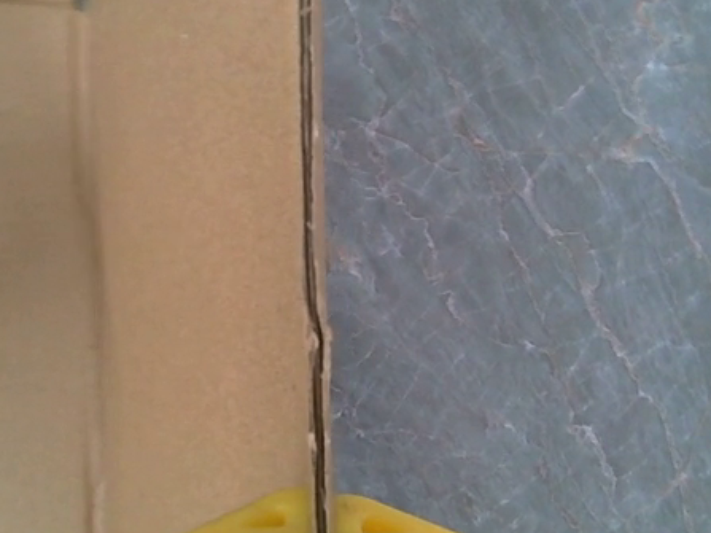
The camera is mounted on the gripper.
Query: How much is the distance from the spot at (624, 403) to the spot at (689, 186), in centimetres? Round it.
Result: 12 cm
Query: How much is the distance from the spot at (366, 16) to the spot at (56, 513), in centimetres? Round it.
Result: 24 cm
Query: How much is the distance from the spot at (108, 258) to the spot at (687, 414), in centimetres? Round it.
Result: 29 cm
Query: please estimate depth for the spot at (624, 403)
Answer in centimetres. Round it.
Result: 31 cm
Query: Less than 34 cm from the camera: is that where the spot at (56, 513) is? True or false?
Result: True
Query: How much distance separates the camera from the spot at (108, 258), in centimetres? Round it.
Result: 22 cm
